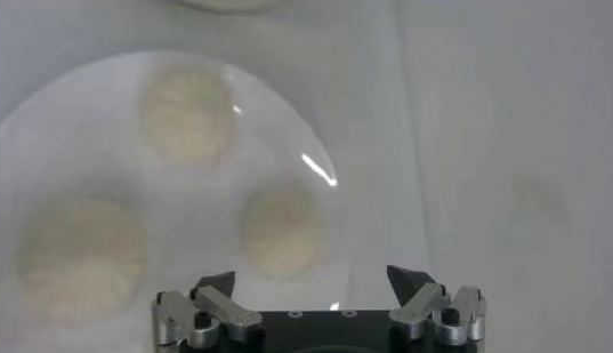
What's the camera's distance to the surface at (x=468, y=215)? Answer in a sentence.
The surface at (x=468, y=215) lies at roughly 48.0cm from the camera.
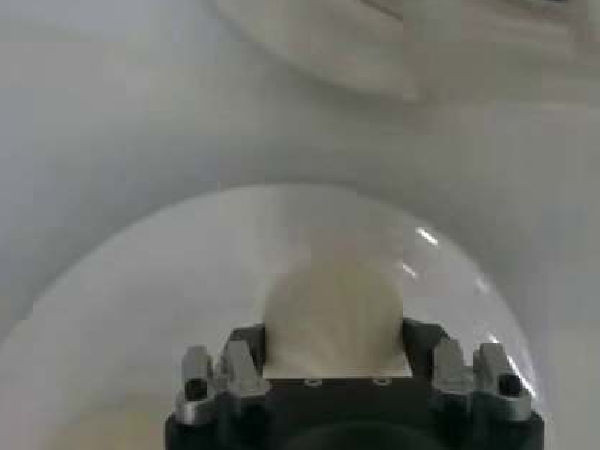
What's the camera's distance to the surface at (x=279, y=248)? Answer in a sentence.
The surface at (x=279, y=248) lies at roughly 25.3cm from the camera.
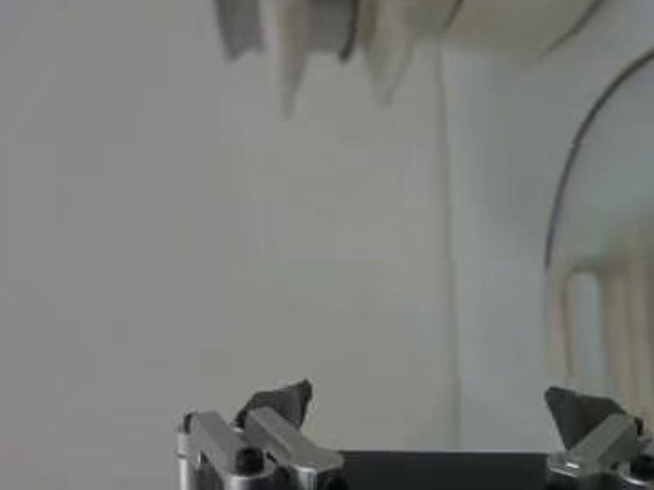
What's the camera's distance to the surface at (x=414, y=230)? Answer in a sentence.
The surface at (x=414, y=230) lies at roughly 66.8cm from the camera.
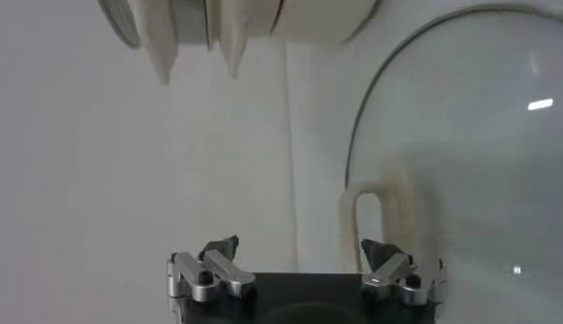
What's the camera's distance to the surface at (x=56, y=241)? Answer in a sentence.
The surface at (x=56, y=241) lies at roughly 53.1cm from the camera.
